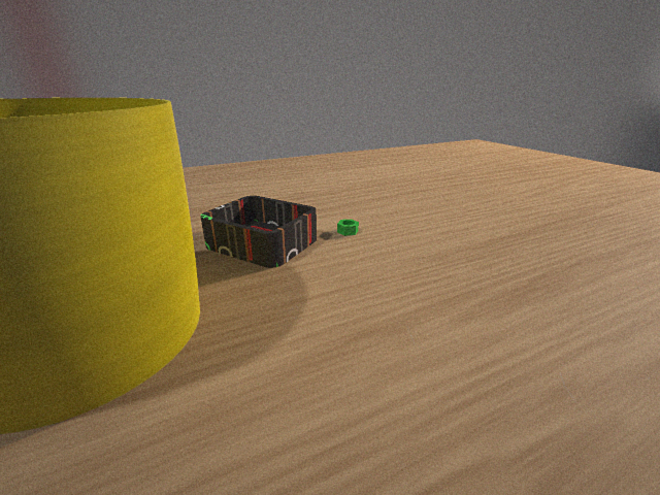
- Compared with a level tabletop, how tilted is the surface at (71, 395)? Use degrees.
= 85
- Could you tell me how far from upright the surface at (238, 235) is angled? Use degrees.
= 0
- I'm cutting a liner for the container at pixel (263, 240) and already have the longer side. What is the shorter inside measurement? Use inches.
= 2.1
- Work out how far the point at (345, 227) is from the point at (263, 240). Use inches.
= 3.1
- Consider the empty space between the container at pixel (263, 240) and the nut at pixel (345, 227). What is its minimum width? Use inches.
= 0.8
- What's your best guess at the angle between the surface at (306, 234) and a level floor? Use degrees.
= 90
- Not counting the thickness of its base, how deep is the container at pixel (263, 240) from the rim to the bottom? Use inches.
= 0.9
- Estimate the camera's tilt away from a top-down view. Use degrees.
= 64
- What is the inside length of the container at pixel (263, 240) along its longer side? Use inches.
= 2.5
